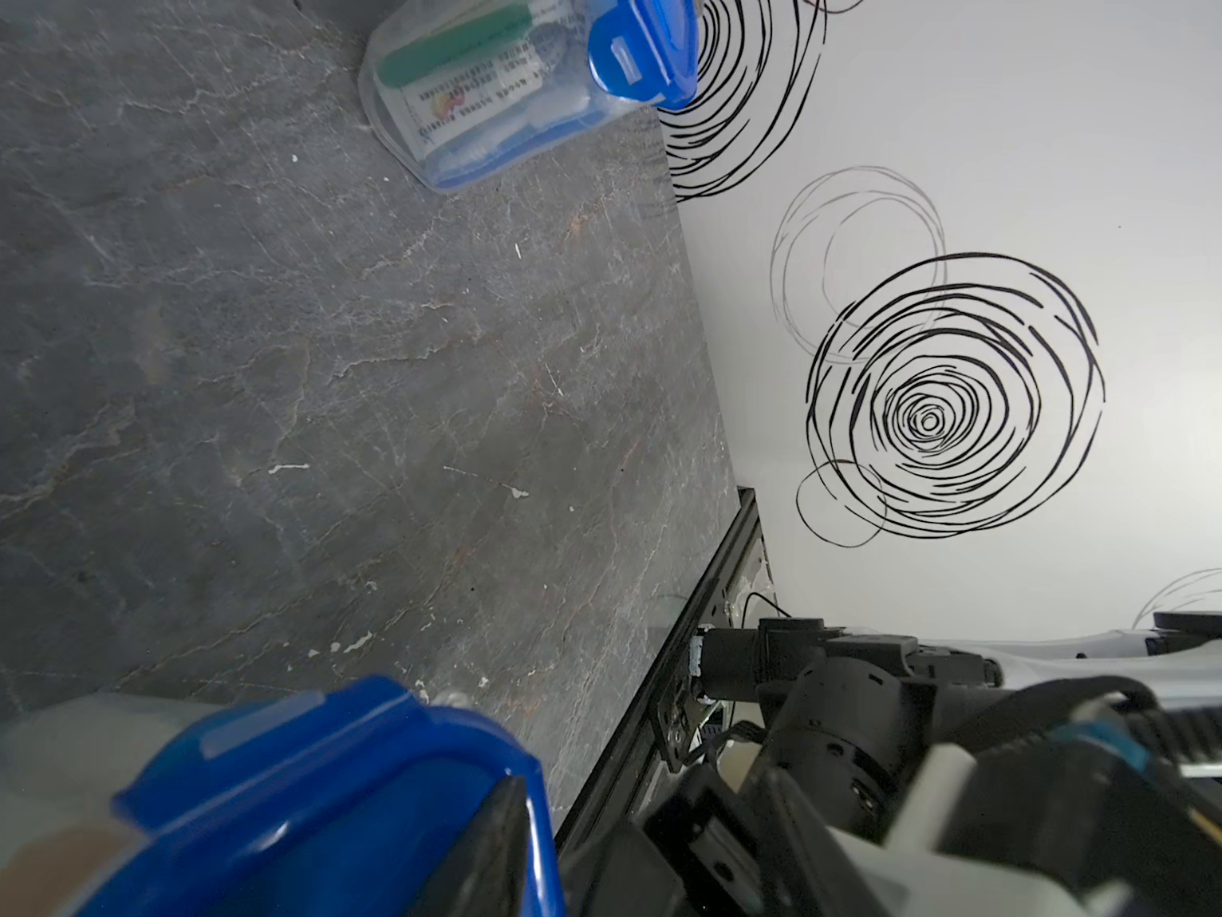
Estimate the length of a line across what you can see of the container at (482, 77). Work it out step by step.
True size ≈ 15.8 cm
Opposite edges: (361, 95), (693, 95)
Size in the image = 693 - 361 = 332 px
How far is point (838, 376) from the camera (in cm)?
67.2
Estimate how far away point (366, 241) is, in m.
0.252
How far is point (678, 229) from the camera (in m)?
0.620
